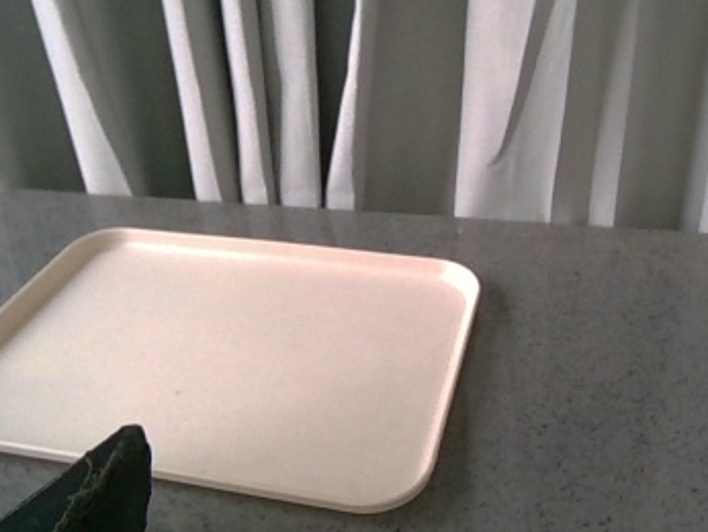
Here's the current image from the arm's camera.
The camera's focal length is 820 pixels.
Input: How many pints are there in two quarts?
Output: There are four pints in two quarts.
Input: Depth of the plate near (236, 365) from the viewer?
Output: ~504 mm
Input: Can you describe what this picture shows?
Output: A pale, empty rectangular tray with rounded corners sits on a speckled grey surface in front of light curtains, with a dark gripper tip showing at the lower left.
Input: For the point at (655, 162) and the point at (170, 379), whose distance to the camera is larger?
Output: The point at (655, 162)
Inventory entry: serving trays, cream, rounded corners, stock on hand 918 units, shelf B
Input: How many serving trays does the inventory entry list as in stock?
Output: 918 units
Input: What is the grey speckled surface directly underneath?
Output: It is underneath the pale rectangular tray.
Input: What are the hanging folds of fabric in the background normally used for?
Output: Curtains are normally used to block light or give privacy.
